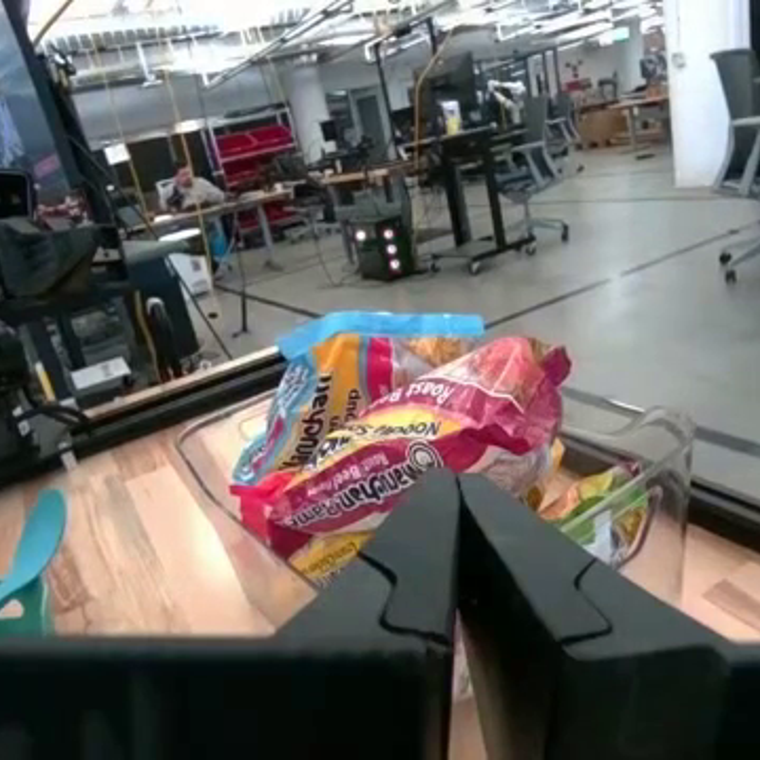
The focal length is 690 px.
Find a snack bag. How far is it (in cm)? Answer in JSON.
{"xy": [469, 421], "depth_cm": 26.4}
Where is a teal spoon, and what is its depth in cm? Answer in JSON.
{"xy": [43, 530], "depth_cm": 37.9}
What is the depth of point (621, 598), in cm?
6.5
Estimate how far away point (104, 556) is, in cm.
49.3
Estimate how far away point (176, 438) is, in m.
0.68
